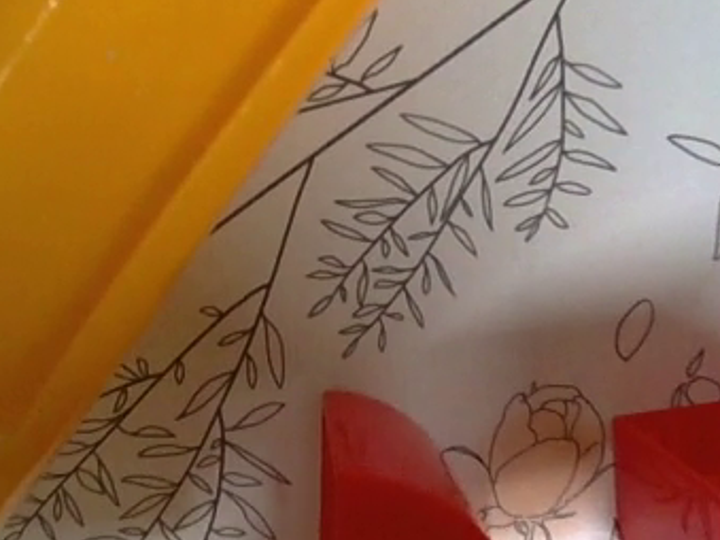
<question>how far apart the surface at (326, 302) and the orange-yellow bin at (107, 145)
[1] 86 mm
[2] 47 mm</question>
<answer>[2] 47 mm</answer>
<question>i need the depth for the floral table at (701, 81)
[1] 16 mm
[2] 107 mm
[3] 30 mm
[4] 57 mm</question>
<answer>[2] 107 mm</answer>
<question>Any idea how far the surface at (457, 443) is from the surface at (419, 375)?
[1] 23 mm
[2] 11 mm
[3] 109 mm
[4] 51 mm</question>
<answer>[2] 11 mm</answer>
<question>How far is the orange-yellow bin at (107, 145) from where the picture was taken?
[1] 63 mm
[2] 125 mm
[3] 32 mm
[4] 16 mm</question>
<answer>[1] 63 mm</answer>
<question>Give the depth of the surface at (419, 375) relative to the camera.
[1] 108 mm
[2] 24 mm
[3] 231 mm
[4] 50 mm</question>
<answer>[1] 108 mm</answer>
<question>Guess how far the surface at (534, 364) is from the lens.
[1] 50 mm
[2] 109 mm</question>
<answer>[2] 109 mm</answer>
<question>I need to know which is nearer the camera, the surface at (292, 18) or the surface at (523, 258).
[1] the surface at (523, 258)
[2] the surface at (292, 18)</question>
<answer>[2] the surface at (292, 18)</answer>
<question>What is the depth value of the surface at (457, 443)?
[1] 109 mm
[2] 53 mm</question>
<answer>[1] 109 mm</answer>
